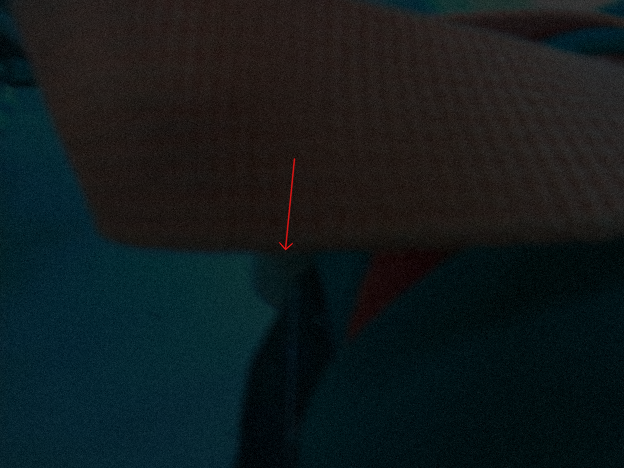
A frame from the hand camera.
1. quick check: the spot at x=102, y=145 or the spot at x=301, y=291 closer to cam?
the spot at x=102, y=145
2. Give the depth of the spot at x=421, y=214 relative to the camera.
45 mm
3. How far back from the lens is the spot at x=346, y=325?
66 mm
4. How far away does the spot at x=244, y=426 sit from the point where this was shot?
65 mm
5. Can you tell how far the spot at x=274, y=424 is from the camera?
61 mm
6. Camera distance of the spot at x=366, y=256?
64 mm
